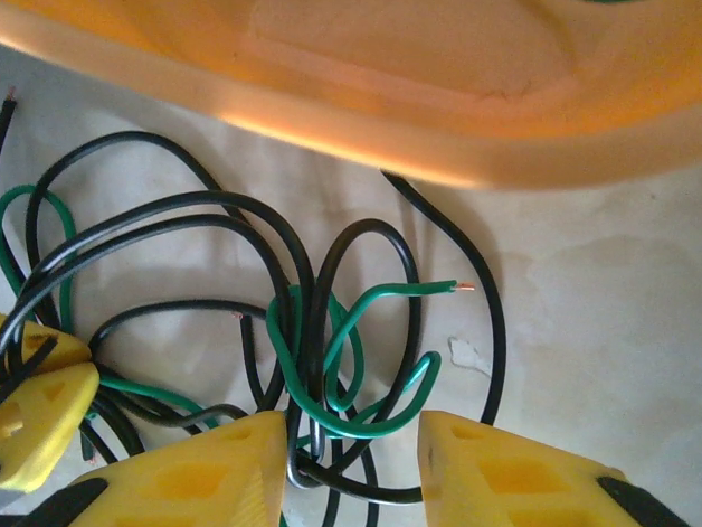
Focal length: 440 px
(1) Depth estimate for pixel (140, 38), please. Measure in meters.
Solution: 0.109 m.
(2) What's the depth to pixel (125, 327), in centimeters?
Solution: Depth: 14.8 cm.
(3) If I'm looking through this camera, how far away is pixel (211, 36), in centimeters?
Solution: Depth: 12.2 cm.
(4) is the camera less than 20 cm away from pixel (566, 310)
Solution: Yes
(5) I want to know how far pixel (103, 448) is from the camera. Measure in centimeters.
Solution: Roughly 15.2 cm from the viewpoint.
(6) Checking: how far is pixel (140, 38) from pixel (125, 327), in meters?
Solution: About 0.090 m, straight-line.
